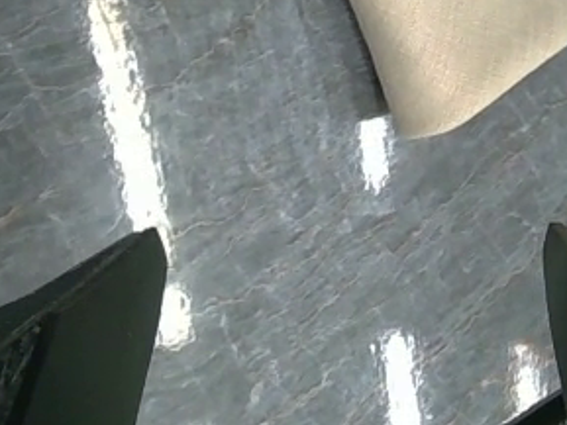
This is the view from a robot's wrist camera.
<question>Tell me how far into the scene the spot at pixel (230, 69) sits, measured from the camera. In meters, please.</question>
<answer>0.260 m, roughly.</answer>
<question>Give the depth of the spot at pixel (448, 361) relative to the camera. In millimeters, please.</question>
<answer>About 357 mm from the camera.</answer>
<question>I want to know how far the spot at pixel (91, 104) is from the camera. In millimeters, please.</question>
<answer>Its depth is about 240 mm.</answer>
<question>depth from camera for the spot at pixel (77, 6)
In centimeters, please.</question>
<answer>About 22.9 cm.</answer>
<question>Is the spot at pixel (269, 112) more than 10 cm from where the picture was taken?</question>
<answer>Yes</answer>
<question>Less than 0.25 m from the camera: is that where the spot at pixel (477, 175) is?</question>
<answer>No</answer>
